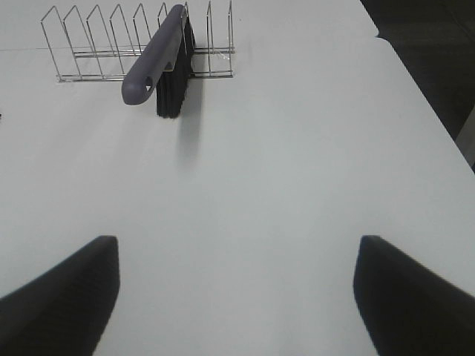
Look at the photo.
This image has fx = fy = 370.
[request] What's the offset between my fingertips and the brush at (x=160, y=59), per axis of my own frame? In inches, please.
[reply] Left 3.4 in, up 1.2 in, forward 14.6 in.
